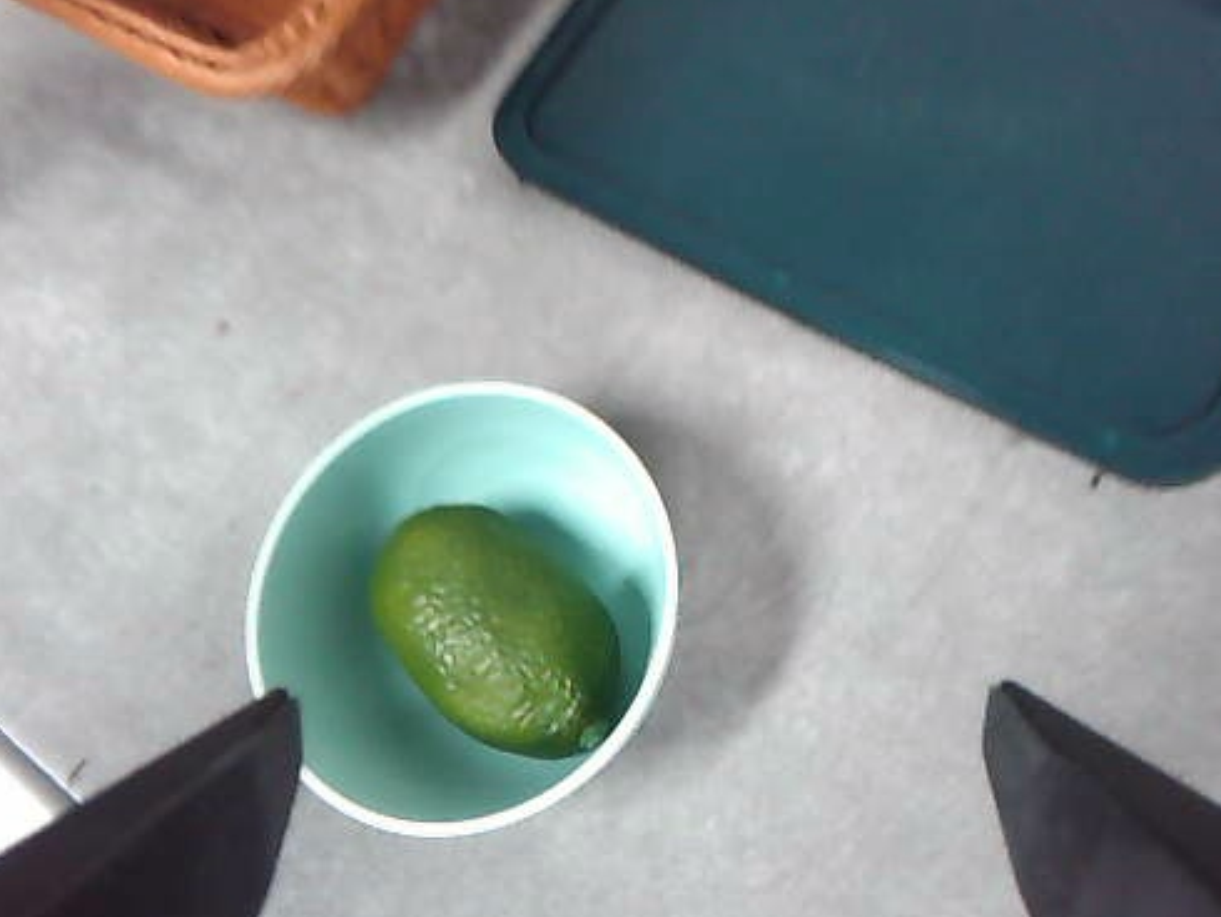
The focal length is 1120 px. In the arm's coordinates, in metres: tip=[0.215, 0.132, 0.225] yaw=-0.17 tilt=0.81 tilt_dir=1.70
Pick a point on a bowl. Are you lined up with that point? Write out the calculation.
Bowl: at (327, 517)
Where the gripper would land if lowered straight down: (857, 840)
Offset right in the image ≈ -0.141 m
Offset up in the image ≈ 0.086 m
Image right, in the arm's axes = (cos(yaw), sin(yaw)) = (cos(-0.17), sin(-0.17)) = (0.986, -0.169)
Image up, in the arm's axes = (-sin(yaw), cos(yaw)) = (0.169, 0.986)
Move = offset right * image right + offset up * image up = -0.141 * (0.986, -0.169) + 0.086 * (0.169, 0.986) = (-0.124, 0.109) m
Goal = tip + move = (0.215, 0.132) + (-0.124, 0.109) = (0.091, 0.241) m
Distance to move = sqrt((-0.124)^2 + 0.109^2) = 0.165 m
Lined up (within 0.02 m)? 0.165 >= 0.02, so no
